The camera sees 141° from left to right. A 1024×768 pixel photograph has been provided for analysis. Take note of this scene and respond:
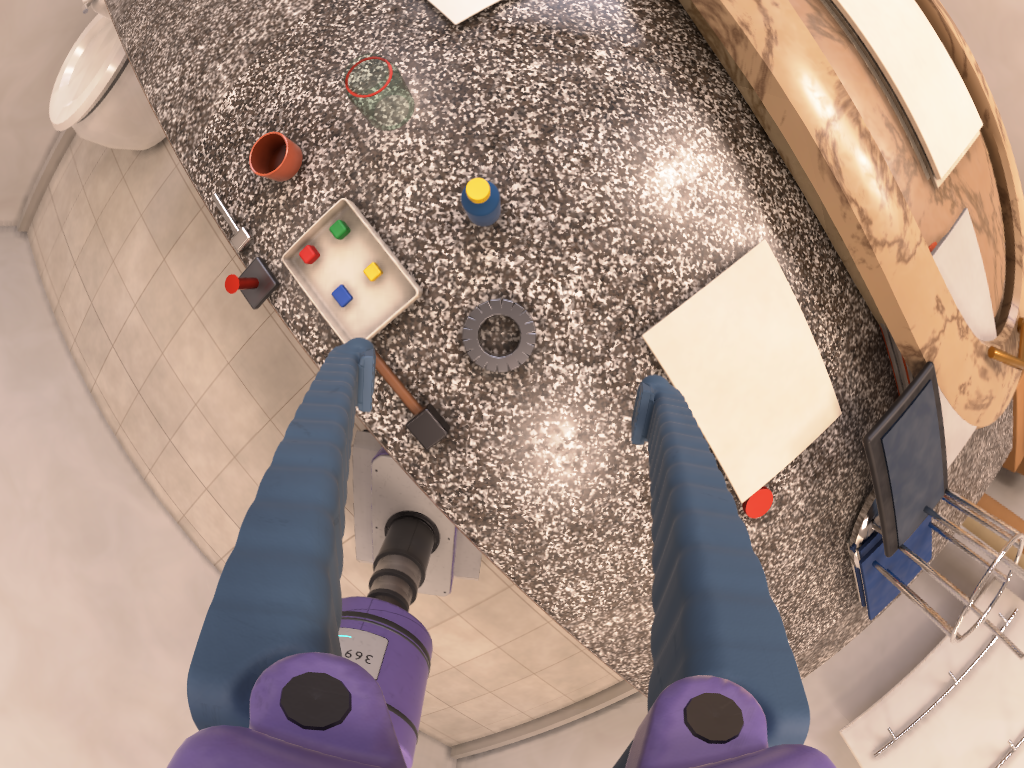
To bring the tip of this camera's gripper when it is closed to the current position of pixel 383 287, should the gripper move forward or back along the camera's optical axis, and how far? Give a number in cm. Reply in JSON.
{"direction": "forward", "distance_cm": 25.3}

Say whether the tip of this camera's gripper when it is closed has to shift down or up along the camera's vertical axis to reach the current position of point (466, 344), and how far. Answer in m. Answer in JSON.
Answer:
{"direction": "up", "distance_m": 0.055}

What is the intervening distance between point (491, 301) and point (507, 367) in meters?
0.092

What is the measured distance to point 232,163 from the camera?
1.654ft

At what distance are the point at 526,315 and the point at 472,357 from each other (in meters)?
0.092

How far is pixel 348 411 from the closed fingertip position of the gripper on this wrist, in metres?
0.149

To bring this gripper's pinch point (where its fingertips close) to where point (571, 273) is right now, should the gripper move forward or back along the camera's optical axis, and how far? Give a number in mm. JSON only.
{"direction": "forward", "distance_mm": 256}

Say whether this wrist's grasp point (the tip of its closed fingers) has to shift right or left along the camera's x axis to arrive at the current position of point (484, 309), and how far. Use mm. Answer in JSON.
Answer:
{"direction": "left", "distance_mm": 32}

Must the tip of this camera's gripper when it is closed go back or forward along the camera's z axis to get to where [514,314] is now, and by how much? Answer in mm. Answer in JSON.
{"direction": "forward", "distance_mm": 247}

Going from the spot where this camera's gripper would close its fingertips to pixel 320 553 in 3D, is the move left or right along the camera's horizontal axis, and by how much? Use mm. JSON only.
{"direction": "left", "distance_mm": 35}

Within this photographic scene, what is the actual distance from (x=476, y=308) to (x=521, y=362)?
9.5cm

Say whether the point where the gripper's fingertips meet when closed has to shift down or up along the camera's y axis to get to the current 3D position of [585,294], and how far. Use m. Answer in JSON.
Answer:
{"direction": "up", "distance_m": 0.127}

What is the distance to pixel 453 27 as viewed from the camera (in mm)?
466

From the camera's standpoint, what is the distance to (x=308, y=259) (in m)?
0.523

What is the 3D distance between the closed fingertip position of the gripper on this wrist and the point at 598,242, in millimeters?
340

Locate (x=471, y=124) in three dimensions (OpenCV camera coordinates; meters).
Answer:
(-0.057, -0.365, 0.508)

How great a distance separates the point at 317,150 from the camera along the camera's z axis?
0.508 m

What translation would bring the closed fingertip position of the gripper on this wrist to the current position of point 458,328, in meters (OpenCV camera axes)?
(-0.070, -0.080, 0.272)

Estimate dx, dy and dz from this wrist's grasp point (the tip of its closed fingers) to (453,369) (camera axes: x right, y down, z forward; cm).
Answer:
(-7.9, -2.3, 28.5)

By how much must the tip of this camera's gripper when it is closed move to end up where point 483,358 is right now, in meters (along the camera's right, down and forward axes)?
(-0.034, -0.037, 0.260)
